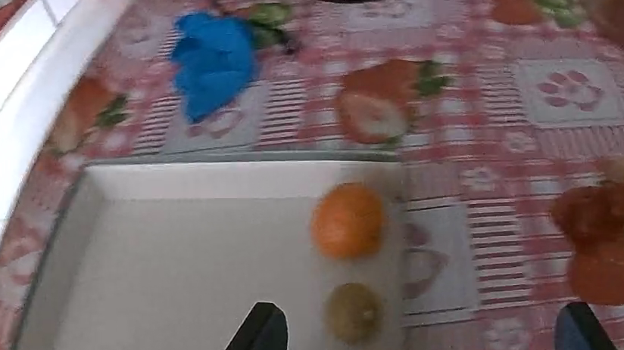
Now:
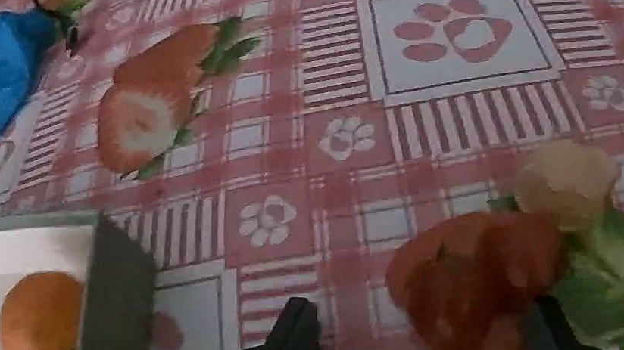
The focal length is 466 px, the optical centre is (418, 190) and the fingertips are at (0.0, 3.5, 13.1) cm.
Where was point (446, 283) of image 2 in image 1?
[585, 210]
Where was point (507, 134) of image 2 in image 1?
[604, 151]
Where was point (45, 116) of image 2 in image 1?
[275, 99]
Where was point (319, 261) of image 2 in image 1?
[511, 201]
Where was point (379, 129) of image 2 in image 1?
[536, 140]
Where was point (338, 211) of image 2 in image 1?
[519, 178]
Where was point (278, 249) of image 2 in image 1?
[487, 193]
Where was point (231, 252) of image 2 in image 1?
[458, 193]
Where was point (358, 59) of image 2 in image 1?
[518, 100]
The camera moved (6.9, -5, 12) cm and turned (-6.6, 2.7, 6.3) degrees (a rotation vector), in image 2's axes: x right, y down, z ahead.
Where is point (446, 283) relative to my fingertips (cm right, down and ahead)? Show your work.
Same point in image 1: (585, 210)
Lens distortion: small
Without the rotation = (585, 210) rotated by (6.6, -2.7, -6.3) degrees = (559, 139)
Parallax in y = 139 - 283 = -144 px
Pixels from centre = 139 - 190 = -51 px
Depth = (focal length * move down - pixels from centre * move ahead) / parallax = (466 * (-5) - (-51) * 12) / (-144) = (-2330 - (-612)) / (-144) = -1718 / (-144) = 11.9 cm
Right of the camera = (x - centre x) * depth / focal length = (446 - 418) * 11.9 / 466 = 0.7 cm
Down from the camera = (y - centre y) * depth / focal length = (283 - 190) * 11.9 / 466 = 2.4 cm
From the fingertips = (right, down, depth) - fingertips = (0.7, 2.4, 11.9) - (0.0, 3.5, 13.1) = (0.7, -1.1, -1.2) cm
Between the fingers? maybe
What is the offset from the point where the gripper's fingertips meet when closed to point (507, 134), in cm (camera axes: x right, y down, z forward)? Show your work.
Same point in image 1: (604, 151)
Lens distortion: too large to triangulate
Depth ~ 15.7 cm
Right of the camera = (x - centre x) * depth / focal length = (507 - 418) * 15.7 / 466 = 3.0 cm
Down from the camera = (y - centre y) * depth / focal length = (134 - 190) * 15.7 / 466 = -1.9 cm
From the fingertips = (right, down, depth) - fingertips = (3.0, -1.9, 15.7) - (0.0, 3.5, 13.1) = (3.0, -5.4, 2.6) cm
Between the fingers? no
